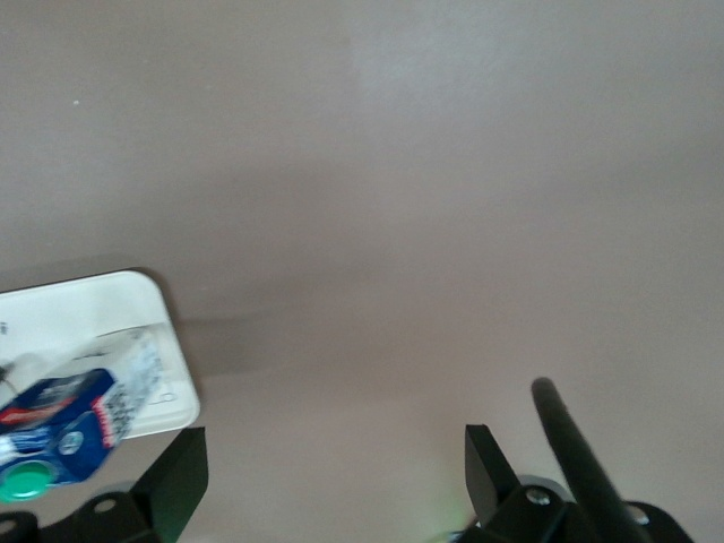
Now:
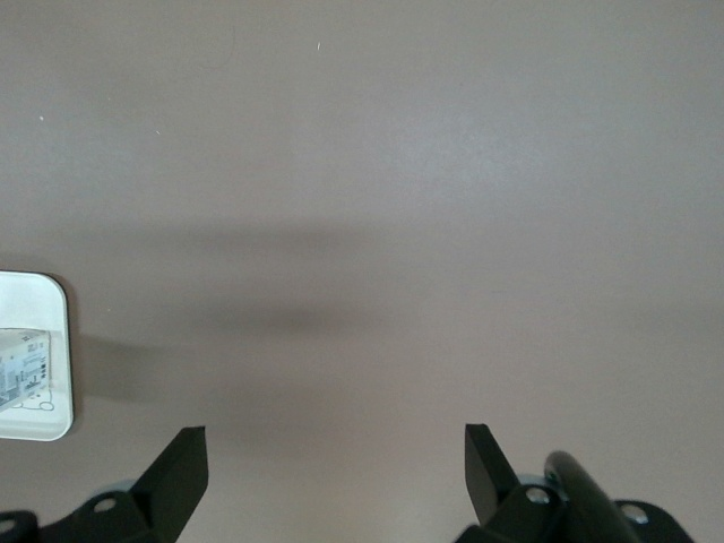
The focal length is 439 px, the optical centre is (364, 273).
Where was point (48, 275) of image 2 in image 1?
[133, 269]
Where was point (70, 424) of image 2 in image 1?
[199, 407]
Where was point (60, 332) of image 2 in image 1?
[162, 323]
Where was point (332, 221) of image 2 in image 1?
[413, 137]
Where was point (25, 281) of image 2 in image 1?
[113, 281]
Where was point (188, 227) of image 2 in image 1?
[266, 182]
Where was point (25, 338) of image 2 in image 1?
[135, 337]
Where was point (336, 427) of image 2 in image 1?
[453, 340]
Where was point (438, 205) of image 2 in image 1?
[518, 93]
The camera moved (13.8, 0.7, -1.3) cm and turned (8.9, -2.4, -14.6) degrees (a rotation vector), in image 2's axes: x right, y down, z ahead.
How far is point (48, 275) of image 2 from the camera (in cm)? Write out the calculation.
In image 1: (133, 269)
Lens distortion: small
Corrected for the turn = (133, 269) rotated by (-8.9, 2.4, 14.6) degrees = (155, 281)
Disparity in x = 155 - 48 = 107 px
Pixels from centre = 155 - 364 = -209 px
Depth = (focal length · move right - pixels from centre · move ahead) / disparity = (439 · 13.8 - (-209) · (-1.3)) / 107 = (6058.2 - 271.7) / 107 = 5786.5 / 107 = 54.1 cm
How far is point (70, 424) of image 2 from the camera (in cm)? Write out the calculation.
In image 1: (199, 407)
Lens distortion: small
Corrected for the turn = (199, 407) rotated by (-8.9, 2.4, 14.6) degrees = (173, 435)
Disparity in x = 173 - 70 = 103 px
Pixels from centre = 173 - 364 = -191 px
Depth = (focal length · move right - pixels from centre · move ahead) / disparity = (439 · 13.8 - (-191) · (-1.3)) / 103 = (6058.2 - 248.3) / 103 = 5809.9 / 103 = 56.4 cm
